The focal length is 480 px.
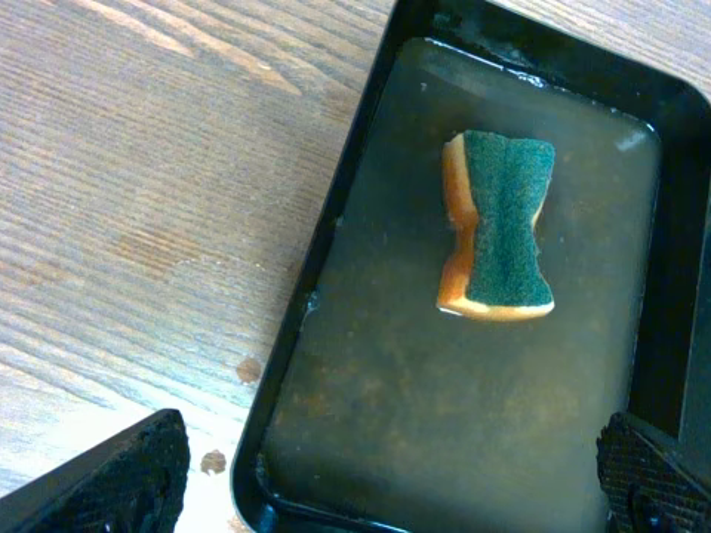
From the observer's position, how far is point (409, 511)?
0.224 m

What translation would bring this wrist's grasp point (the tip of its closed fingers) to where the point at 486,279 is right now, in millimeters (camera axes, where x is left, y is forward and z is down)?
(-55, 129, -28)

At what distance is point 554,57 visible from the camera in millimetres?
261

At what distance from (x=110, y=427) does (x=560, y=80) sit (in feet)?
0.975

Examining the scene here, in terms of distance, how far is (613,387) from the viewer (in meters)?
0.247

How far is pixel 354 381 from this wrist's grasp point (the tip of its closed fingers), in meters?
0.141

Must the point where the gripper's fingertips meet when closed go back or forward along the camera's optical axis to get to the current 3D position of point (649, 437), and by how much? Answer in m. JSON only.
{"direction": "back", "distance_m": 0.018}

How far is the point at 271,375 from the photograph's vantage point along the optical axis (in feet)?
0.697

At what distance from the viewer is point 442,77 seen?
10.71 inches

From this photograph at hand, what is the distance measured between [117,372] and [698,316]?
0.306 meters

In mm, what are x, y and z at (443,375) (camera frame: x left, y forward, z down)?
(-45, 239, 55)

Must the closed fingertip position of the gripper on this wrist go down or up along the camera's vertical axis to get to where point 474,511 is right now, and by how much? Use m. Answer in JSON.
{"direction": "down", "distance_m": 0.084}

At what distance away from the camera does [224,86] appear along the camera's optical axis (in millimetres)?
261

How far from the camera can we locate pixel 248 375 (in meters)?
0.231

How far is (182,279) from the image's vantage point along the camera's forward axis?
0.238 meters

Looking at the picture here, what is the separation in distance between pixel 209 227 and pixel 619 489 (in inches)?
8.23

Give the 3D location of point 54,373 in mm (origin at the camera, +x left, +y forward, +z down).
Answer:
(133, 223, 48)

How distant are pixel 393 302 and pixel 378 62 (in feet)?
0.388

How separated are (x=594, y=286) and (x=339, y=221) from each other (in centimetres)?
14.5

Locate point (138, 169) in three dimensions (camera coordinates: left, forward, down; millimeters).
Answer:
(106, 246, -48)

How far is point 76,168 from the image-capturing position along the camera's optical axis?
0.243 m

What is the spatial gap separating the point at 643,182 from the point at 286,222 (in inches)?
8.26
